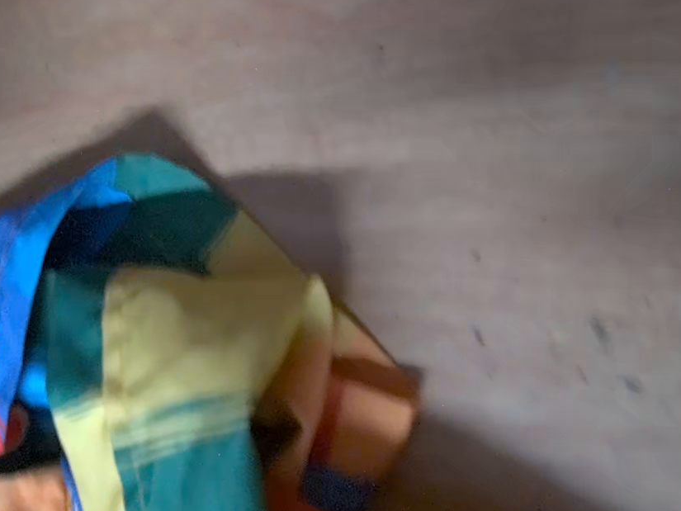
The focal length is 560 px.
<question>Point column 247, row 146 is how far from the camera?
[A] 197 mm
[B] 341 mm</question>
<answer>A</answer>
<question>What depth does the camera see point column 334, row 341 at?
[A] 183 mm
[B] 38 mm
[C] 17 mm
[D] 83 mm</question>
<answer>A</answer>
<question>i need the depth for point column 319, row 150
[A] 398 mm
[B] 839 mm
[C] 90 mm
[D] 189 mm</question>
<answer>D</answer>
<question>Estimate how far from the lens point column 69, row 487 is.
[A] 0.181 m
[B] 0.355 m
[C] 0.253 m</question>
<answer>A</answer>
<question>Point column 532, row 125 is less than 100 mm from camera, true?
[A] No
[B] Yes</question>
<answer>A</answer>
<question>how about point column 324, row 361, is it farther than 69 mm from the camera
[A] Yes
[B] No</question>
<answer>A</answer>
